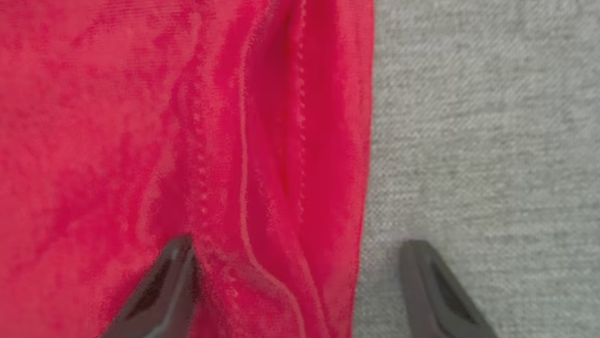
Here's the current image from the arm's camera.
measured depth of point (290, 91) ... 0.10 m
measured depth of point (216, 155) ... 0.09 m
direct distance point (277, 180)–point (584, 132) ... 0.06 m
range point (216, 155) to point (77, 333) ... 0.05 m
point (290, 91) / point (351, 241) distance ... 0.03 m
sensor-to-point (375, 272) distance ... 0.09 m
